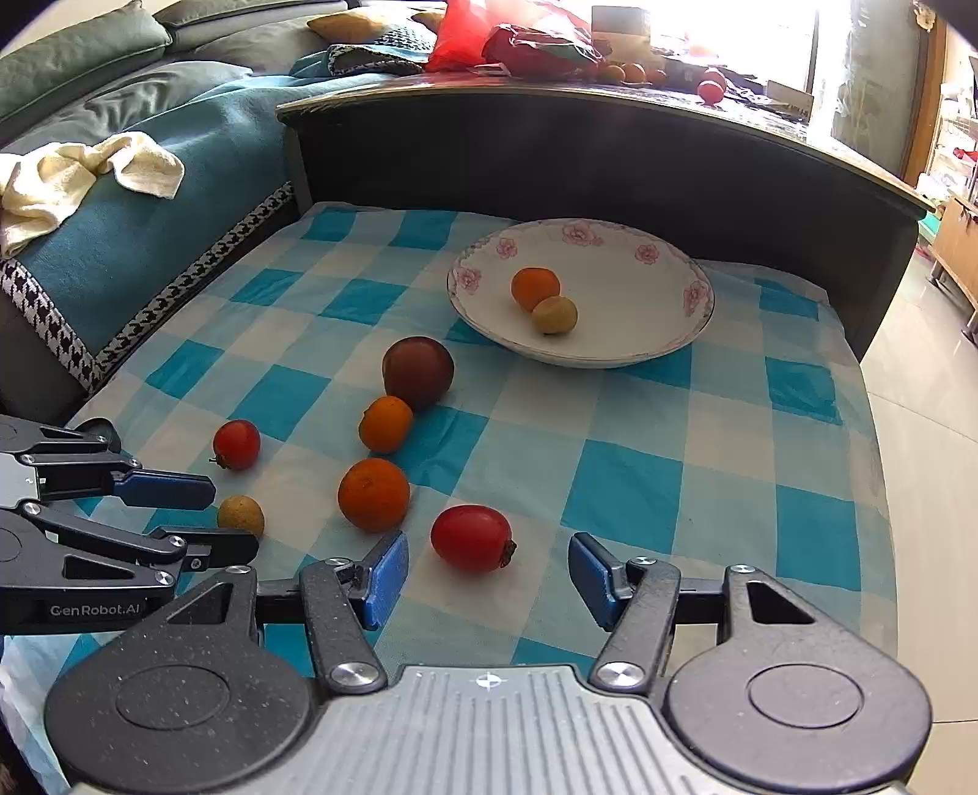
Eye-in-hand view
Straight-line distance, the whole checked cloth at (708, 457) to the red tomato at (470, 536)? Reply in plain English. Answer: approx 13.7 centimetres
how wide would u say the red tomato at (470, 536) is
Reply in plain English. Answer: It measures about 3.6 centimetres.
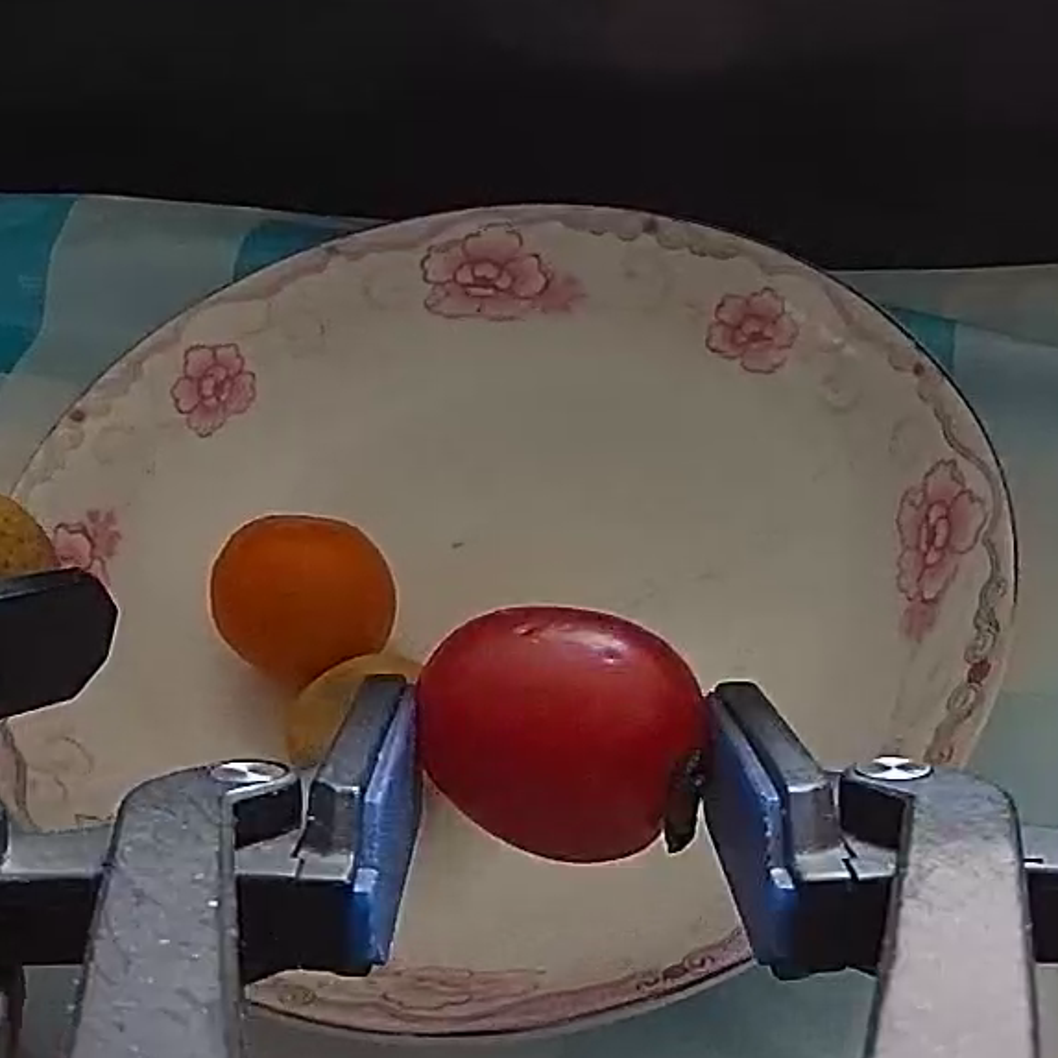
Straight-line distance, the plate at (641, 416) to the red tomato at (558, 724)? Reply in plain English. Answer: approx 15.2 centimetres
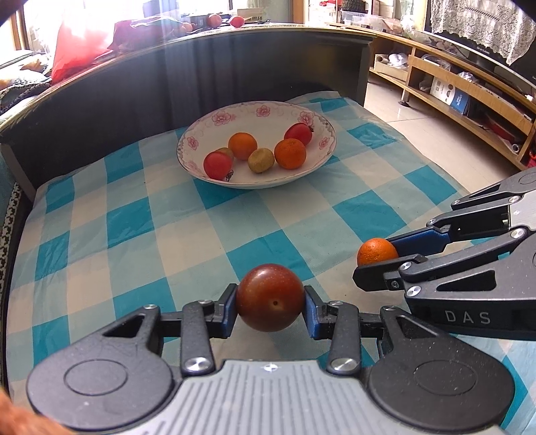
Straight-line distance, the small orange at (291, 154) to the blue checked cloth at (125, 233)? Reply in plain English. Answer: approx 19.0 centimetres
